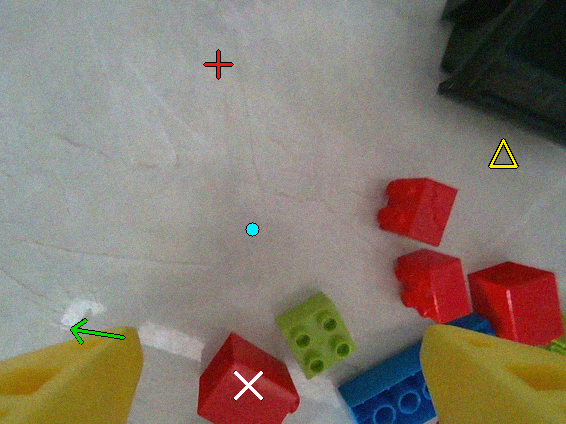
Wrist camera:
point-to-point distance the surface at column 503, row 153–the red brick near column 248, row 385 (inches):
8.0
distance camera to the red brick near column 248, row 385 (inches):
6.4
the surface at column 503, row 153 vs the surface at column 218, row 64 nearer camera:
surface at column 218, row 64
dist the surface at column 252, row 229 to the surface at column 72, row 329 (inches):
4.2
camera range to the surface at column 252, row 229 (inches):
7.5
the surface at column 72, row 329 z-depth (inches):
6.9
